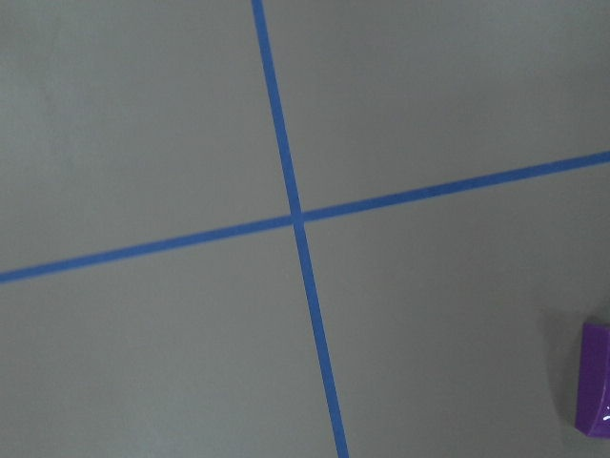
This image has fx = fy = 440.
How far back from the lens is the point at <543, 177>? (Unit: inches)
15.9 in from the camera.
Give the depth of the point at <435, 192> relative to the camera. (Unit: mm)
Its depth is about 409 mm.
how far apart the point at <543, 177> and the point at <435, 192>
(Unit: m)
About 0.098 m, straight-line.
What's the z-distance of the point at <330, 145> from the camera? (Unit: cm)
41.4 cm from the camera.
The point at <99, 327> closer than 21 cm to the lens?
no
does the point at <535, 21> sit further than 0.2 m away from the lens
yes
